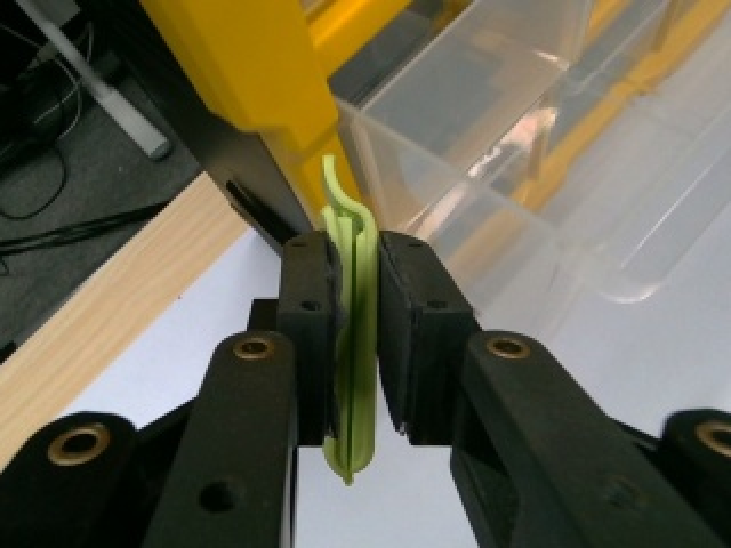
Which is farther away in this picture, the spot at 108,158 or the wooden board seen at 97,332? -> spot at 108,158
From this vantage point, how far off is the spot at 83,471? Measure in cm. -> 5.3
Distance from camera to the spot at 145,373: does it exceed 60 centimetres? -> no
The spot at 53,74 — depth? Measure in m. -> 1.595
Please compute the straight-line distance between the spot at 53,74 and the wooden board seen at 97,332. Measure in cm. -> 165.2
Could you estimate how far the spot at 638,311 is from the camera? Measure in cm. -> 28.8
